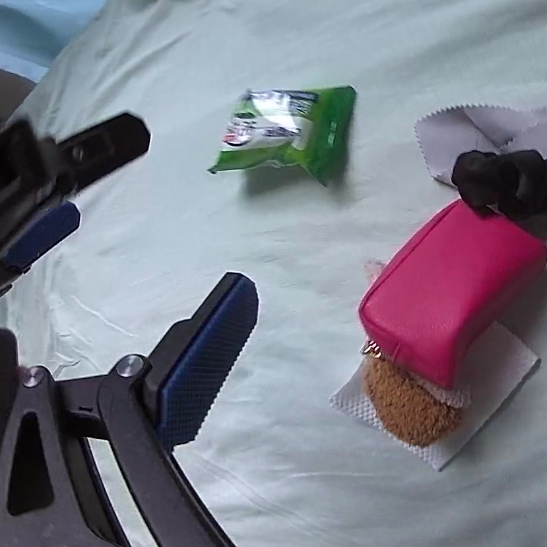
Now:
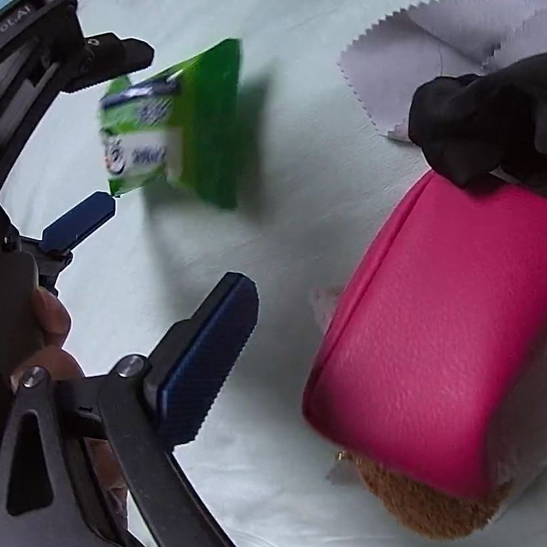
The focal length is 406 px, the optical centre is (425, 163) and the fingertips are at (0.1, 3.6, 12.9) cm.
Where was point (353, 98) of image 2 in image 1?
[418, 150]
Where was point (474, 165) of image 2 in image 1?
[483, 199]
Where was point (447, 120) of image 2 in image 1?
[475, 173]
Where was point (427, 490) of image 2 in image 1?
[412, 389]
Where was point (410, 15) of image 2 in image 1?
[465, 110]
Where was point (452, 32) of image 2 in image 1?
[487, 126]
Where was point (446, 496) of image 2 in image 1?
[423, 396]
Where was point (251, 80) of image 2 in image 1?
[356, 118]
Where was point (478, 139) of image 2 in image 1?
[489, 186]
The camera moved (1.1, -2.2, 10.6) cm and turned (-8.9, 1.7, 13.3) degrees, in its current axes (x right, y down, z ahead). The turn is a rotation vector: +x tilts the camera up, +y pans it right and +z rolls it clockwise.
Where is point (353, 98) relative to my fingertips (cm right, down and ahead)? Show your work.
In image 1: (418, 150)
Lens distortion: small
With the camera's turn undone = (418, 150) rotated by (8.9, -1.7, -13.3) degrees = (396, 90)
Shift in x = 396 - 353 = 43 px
Pixels from centre = 396 - 425 = -29 px
Depth = (focal length * move right - pixels from centre * move ahead) / shift = (406 * 1.1 - (-29) * 10.6) / 43 = (446.6 - (-307.4)) / 43 = 754 / 43 = 17.5 cm
Right of the camera = (x - centre x) * depth / focal length = (353 - 425) * 17.5 / 406 = -3.1 cm
Down from the camera = (y - centre y) * depth / focal length = (98 - 163) * 17.5 / 406 = -2.8 cm
Offset = (right, down, depth) - fingertips = (-3.1, -2.8, 17.5) - (0.1, 3.6, 12.9) = (-3.2, -6.4, 4.6) cm
Between the fingers? no
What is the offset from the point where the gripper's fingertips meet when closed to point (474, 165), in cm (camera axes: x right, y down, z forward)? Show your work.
In image 1: (483, 199)
Lens distortion: small
With the camera's turn undone = (483, 199) rotated by (8.9, -1.7, -13.3) degrees = (470, 123)
Shift in y = 123 - 165 = -42 px
Pixels from centre = 123 - 163 = -40 px
Depth = (focal length * move down - pixels from centre * move ahead) / shift = (406 * (-2.2) - (-40) * 10.6) / (-42) = (-893.2 - (-424)) / (-42) = -469.2 / (-42) = 11.2 cm
Right of the camera = (x - centre x) * depth / focal length = (474 - 425) * 11.2 / 406 = 1.4 cm
Down from the camera = (y - centre y) * depth / focal length = (165 - 163) * 11.2 / 406 = 0.1 cm
Offset = (right, down, depth) - fingertips = (1.4, 0.1, 11.2) - (0.1, 3.6, 12.9) = (1.3, -3.5, -1.7) cm
Between the fingers? no
